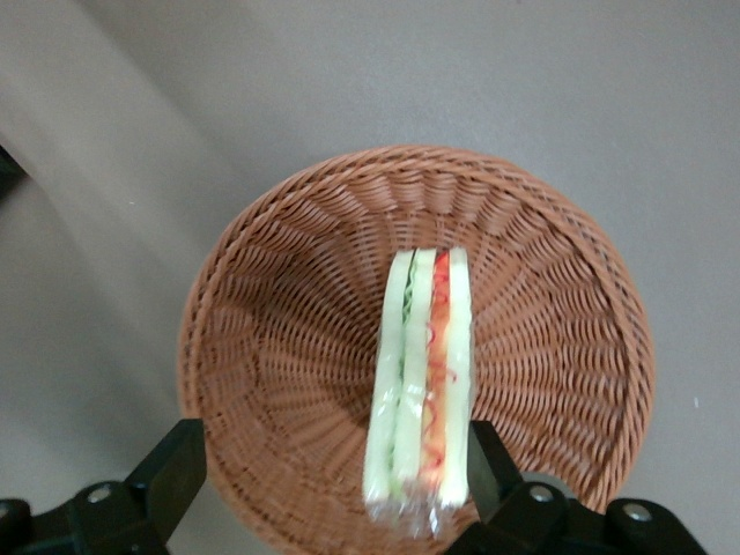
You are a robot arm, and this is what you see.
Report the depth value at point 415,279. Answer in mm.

274 millimetres.

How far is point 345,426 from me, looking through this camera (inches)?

12.9 inches.

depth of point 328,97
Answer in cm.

30.3 centimetres.

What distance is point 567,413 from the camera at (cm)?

30.9 centimetres.

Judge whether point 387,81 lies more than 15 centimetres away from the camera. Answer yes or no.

Yes.

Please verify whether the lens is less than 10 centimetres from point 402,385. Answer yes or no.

No.

